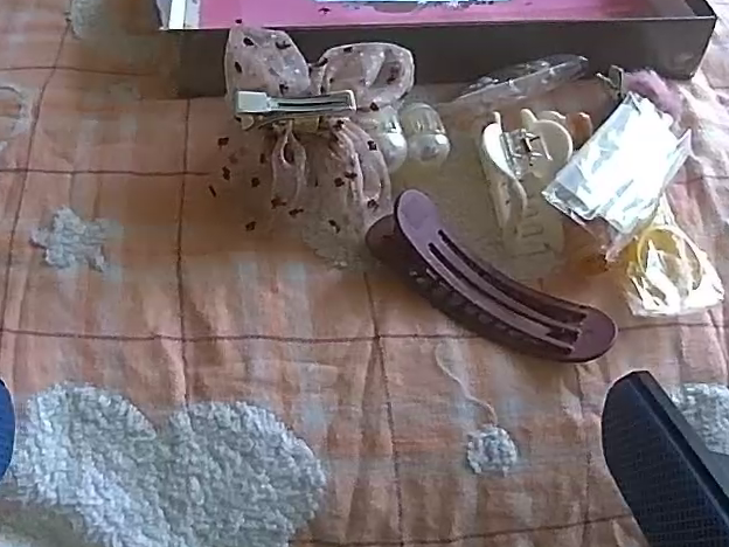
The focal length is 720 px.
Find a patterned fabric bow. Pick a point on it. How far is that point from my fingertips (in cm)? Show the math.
Where the fingertips would meet: at (300, 372), depth ≈ 13.1 cm
Patterned fabric bow: at (313, 175), depth ≈ 28.8 cm
Ahead = object depth - fingertip depth = 28.8 - 13.1 = 15.7 cm
Right of the fingertips ≈ 0.5 cm
Down from the fingertips ≈ -3.8 cm
Straight-line distance = √(ahead² + right² + down²) = √(15.7² + 0.5² + (-3.8)²) = 16.2 cm
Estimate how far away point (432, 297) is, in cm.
28.3
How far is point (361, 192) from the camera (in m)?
0.290
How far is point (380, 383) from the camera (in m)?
0.265
